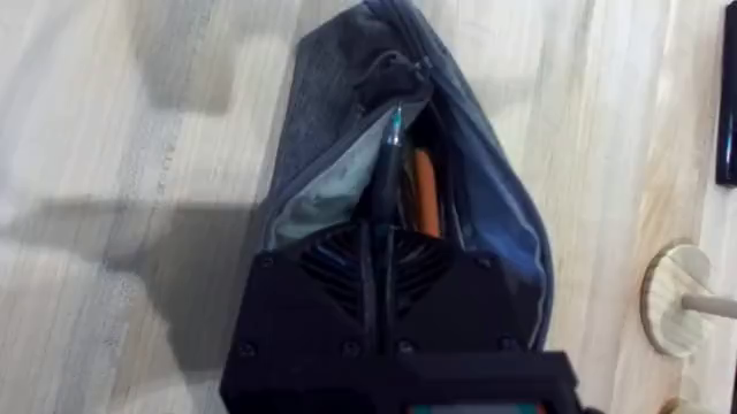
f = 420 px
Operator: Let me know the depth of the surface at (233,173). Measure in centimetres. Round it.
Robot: Approximately 23 centimeters.
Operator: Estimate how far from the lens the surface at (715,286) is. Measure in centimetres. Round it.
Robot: Approximately 41 centimeters.
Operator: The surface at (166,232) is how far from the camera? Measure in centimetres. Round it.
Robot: Approximately 22 centimeters.
